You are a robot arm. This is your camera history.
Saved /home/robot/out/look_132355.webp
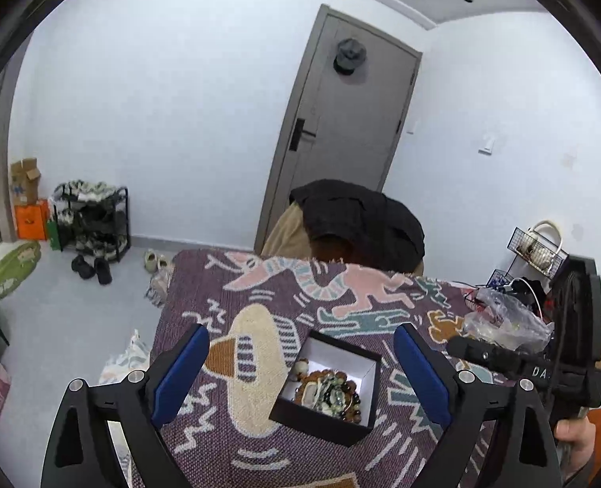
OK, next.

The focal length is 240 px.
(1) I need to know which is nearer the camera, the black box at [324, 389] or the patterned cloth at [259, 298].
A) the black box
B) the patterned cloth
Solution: A) the black box
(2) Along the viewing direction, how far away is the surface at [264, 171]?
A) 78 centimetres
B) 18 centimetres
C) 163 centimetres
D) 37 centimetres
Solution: C) 163 centimetres
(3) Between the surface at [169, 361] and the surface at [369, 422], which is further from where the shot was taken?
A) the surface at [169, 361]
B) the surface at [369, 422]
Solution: B) the surface at [369, 422]
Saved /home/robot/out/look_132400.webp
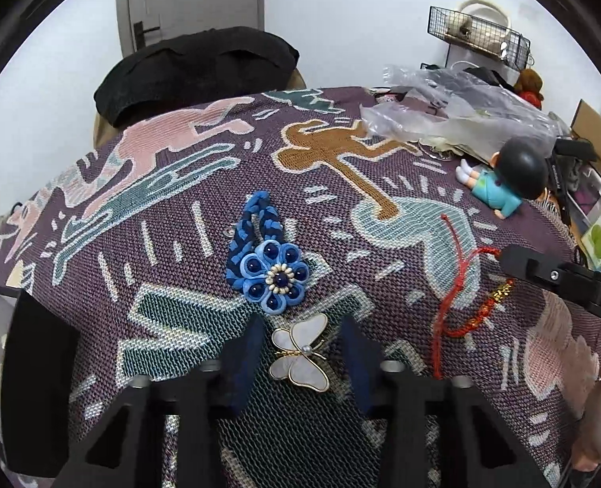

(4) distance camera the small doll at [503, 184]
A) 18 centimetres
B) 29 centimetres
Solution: A) 18 centimetres
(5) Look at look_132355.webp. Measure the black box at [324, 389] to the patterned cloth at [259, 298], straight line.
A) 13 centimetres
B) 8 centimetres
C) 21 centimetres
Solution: C) 21 centimetres
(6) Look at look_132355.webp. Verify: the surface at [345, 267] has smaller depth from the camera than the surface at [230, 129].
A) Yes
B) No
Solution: A) Yes
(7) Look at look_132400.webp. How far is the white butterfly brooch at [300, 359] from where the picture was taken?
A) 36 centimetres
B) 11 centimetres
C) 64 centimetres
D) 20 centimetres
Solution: B) 11 centimetres
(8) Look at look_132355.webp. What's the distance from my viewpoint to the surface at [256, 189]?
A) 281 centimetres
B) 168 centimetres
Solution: B) 168 centimetres
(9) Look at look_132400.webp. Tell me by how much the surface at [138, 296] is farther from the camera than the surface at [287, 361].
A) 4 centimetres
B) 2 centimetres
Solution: B) 2 centimetres
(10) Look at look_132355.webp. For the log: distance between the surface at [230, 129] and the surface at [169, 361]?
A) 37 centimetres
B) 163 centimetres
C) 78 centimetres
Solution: B) 163 centimetres
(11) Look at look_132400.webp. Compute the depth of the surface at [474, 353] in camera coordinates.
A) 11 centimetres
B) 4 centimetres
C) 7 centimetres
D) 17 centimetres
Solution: A) 11 centimetres
